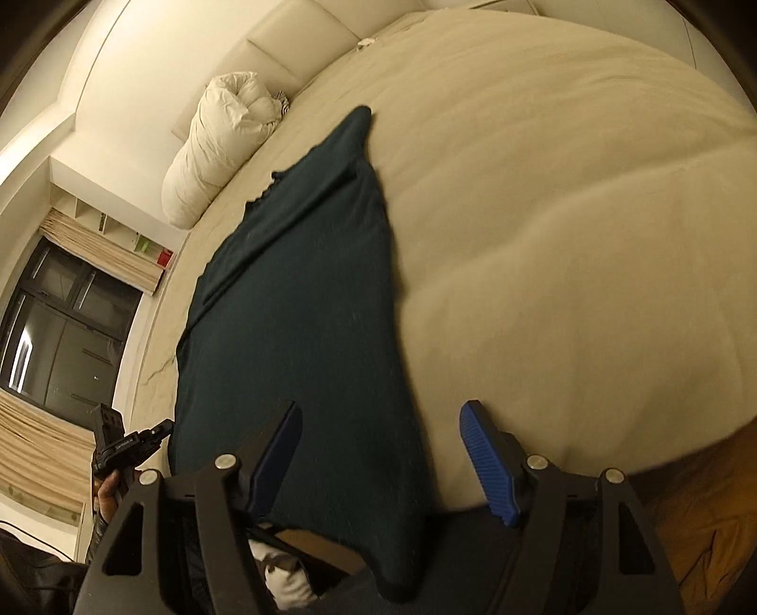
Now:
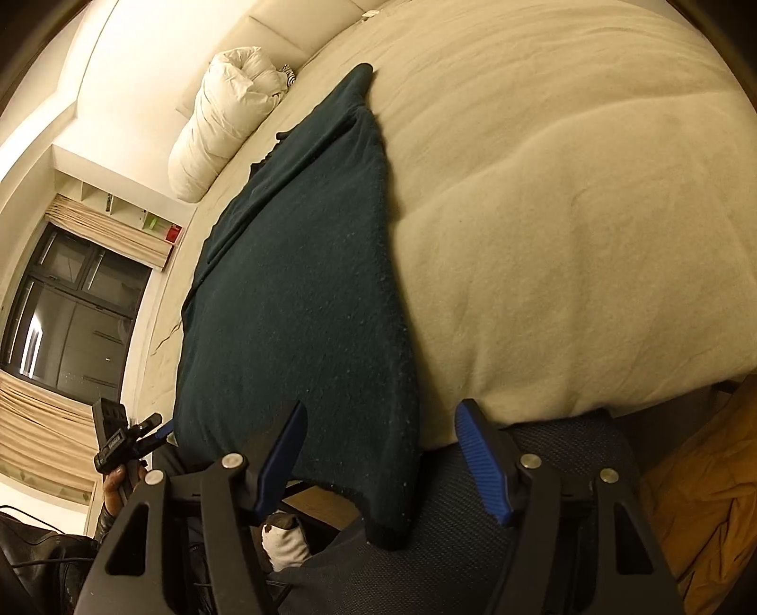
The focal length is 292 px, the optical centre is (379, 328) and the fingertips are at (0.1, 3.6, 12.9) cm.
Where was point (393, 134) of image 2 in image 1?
[395, 197]
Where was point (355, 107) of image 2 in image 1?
[355, 159]
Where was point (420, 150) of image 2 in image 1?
[424, 221]
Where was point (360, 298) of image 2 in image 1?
[366, 380]
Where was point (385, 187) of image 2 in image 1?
[389, 258]
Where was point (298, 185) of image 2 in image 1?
[297, 239]
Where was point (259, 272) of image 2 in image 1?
[258, 326]
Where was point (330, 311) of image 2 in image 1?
[335, 387]
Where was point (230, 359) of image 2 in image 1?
[230, 410]
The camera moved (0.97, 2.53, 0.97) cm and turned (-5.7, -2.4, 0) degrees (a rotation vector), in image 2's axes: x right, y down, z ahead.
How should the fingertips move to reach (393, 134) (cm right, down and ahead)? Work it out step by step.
In image 1: (395, 197)
Lens distortion: too large to triangulate
Depth ≈ 18.0 cm
Right of the camera ≈ 1.0 cm
Down from the camera ≈ -14.2 cm
Offset = (right, down, depth) − fingertips = (1.0, -14.2, 18.0) − (0.1, 3.6, 12.9) = (0.9, -17.8, 5.1) cm
Would closing now pinch that exact spot? no
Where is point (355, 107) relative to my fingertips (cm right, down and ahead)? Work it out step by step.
In image 1: (355, 159)
Lens distortion: too large to triangulate
Depth ≈ 21.8 cm
Right of the camera ≈ -2.3 cm
Down from the camera ≈ -21.0 cm
Offset = (right, down, depth) − fingertips = (-2.3, -21.0, 21.8) − (0.1, 3.6, 12.9) = (-2.4, -24.6, 8.9) cm
Would closing now pinch that exact spot? no
